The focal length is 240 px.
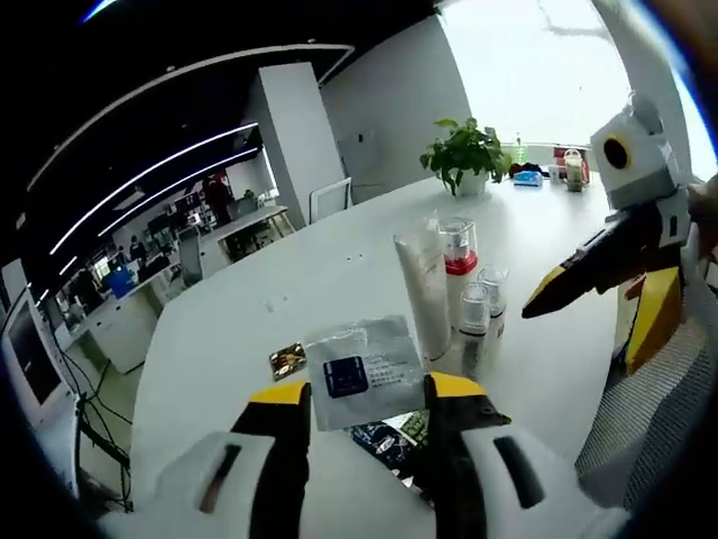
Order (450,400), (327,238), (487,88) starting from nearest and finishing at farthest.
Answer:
(450,400) → (327,238) → (487,88)

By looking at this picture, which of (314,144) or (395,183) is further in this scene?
(395,183)

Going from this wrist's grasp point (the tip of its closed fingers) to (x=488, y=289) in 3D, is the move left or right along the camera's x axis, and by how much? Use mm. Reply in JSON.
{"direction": "right", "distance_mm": 119}

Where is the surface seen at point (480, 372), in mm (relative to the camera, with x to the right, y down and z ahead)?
(137, 121, 233)

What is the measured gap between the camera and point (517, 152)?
124.9 cm

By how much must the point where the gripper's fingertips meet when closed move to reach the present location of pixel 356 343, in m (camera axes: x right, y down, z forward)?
(-0.001, -0.009, 0.004)

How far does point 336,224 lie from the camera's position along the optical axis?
3.361 ft

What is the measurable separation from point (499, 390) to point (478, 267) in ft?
0.473

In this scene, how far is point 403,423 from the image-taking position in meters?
0.211

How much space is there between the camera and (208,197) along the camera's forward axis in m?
3.219

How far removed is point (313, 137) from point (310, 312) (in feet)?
9.042

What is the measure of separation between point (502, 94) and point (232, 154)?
18.818 feet

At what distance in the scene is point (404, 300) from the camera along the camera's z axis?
16.38 inches

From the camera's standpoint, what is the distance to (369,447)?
19.6cm

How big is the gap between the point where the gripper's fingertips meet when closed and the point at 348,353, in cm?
0.7

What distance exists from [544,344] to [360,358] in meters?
0.270

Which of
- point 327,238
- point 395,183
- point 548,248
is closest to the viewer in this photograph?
point 548,248

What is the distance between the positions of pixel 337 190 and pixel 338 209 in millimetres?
147

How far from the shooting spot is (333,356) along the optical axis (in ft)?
0.405

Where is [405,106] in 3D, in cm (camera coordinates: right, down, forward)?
(50.7, -195.2, 232.6)

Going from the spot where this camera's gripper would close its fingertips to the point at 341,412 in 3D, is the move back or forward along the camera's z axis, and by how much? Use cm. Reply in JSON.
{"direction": "back", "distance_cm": 2.0}

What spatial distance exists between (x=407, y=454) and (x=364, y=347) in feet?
0.509

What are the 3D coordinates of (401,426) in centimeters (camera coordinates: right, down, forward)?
(4.0, 16.7, 21.0)

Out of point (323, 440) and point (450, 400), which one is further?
point (323, 440)

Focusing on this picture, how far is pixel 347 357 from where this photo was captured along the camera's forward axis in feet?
0.403

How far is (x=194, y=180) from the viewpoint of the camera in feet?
14.384
